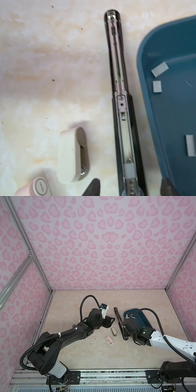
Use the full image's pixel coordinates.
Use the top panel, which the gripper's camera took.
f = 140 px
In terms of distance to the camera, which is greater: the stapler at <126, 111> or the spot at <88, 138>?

spot at <88, 138>

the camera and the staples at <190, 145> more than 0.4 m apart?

No

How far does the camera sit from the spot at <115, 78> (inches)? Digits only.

7.8

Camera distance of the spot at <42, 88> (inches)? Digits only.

10.3

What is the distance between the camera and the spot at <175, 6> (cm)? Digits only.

24.2

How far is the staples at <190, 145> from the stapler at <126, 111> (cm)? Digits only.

9.8

